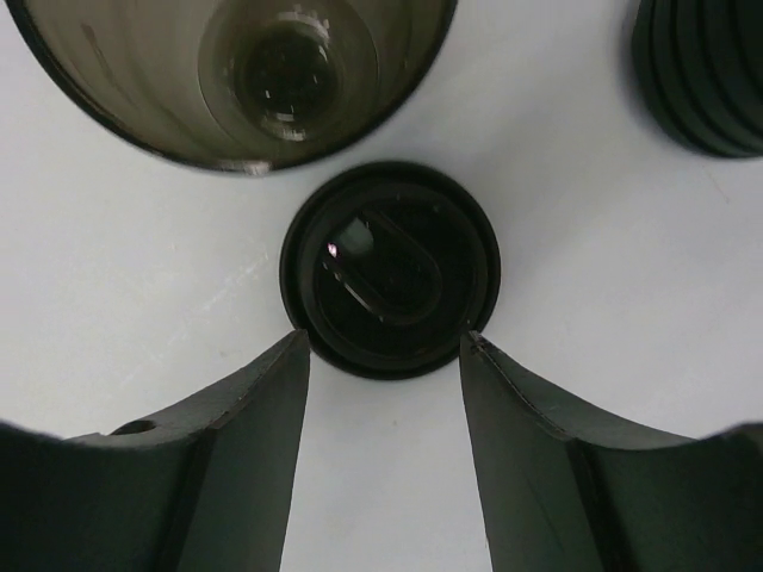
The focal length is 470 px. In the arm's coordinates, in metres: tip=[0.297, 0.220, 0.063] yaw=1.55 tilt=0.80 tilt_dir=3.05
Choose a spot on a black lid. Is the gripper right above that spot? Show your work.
Black lid: pixel (390, 261)
Where the gripper would land: (378, 325)
Offset right in the image ≈ 0.005 m
Offset up in the image ≈ 0.025 m
Image right, in the arm's axes = (cos(yaw), sin(yaw)) = (cos(1.55), sin(1.55)) = (0.021, 1.000)
Image up, in the arm's axes = (-sin(yaw), cos(yaw)) = (-1.000, 0.021)
Move = offset right × image right + offset up × image up = 0.005 × (0.021, 1.000) + 0.025 × (-1.000, 0.021) = (-0.025, 0.006) m
New position = tip + move = (0.297, 0.220) + (-0.025, 0.006) = (0.272, 0.226) m
Distance to move = √((-0.025)² + 0.006²) = 0.026 m
Lined up (within 0.02 m)? 0.026 ≥ 0.02, so no
